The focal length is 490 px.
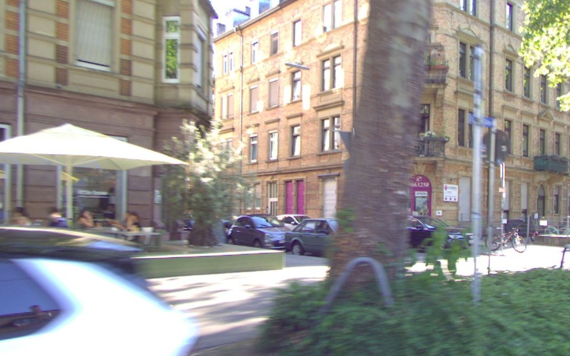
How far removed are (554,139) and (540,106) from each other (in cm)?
278

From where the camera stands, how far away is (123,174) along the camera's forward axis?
15.5m

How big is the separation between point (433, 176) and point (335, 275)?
71.3ft

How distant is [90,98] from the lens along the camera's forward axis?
48.6ft

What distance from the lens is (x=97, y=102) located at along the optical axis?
15007 millimetres

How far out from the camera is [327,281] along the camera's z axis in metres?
5.02

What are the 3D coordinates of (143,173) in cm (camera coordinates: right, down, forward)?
(-436, -11, 1579)

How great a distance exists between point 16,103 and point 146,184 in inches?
158

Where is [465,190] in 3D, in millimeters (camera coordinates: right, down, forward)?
(10076, 675, 26771)

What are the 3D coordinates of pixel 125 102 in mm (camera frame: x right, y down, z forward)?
(-4732, -2137, 15364)

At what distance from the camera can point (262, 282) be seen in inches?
361

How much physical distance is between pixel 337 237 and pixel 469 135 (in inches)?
980

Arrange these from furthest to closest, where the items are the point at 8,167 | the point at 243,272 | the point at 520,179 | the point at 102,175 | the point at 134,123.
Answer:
the point at 520,179
the point at 102,175
the point at 134,123
the point at 8,167
the point at 243,272

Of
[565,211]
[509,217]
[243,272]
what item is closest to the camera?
[243,272]

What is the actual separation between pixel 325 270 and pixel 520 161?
2840 cm

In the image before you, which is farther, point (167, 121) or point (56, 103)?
point (167, 121)

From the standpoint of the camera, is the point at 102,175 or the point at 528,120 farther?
the point at 528,120

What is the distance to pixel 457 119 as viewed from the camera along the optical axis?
26181 millimetres

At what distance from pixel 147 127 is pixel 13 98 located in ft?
11.8

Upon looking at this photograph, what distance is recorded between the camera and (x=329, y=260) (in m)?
4.94

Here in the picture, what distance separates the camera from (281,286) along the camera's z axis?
8908mm

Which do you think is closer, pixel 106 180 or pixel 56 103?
pixel 56 103

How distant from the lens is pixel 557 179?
104ft
